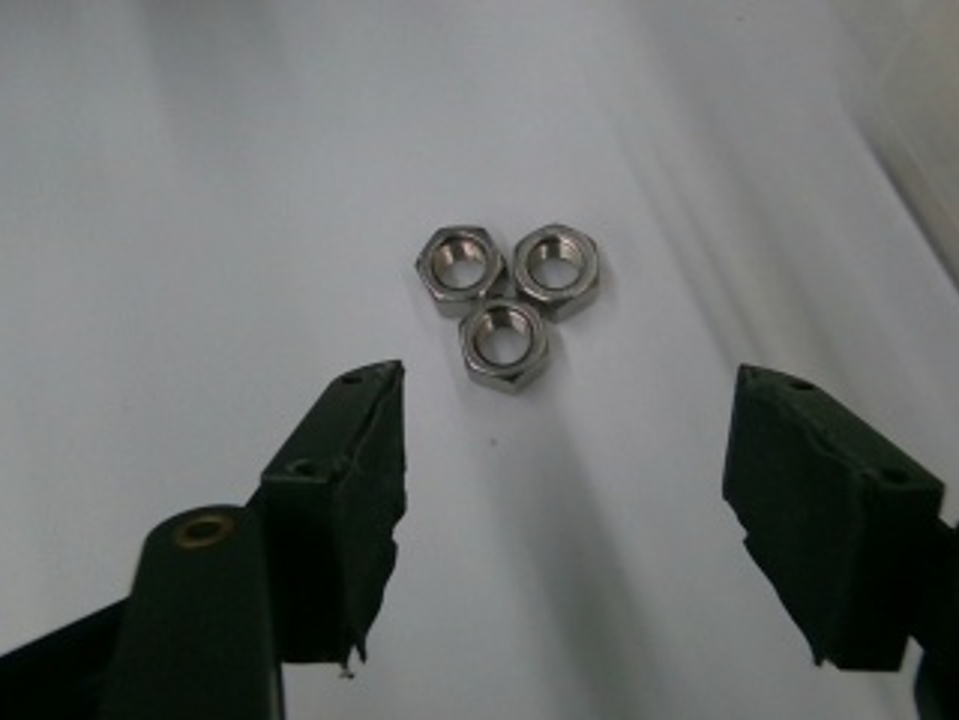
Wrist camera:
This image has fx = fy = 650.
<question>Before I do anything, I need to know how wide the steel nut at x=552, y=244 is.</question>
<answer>2.1 cm</answer>
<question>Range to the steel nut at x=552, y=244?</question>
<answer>16.9 cm</answer>
